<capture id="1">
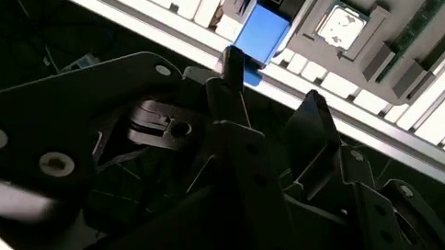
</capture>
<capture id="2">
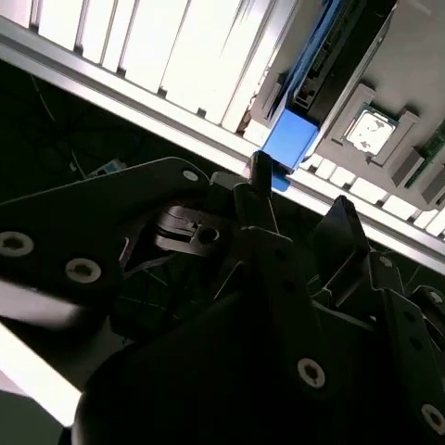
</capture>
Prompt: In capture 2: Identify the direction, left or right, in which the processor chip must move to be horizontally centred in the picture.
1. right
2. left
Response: 2.

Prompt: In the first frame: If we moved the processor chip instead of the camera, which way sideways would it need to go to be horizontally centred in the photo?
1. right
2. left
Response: 2.

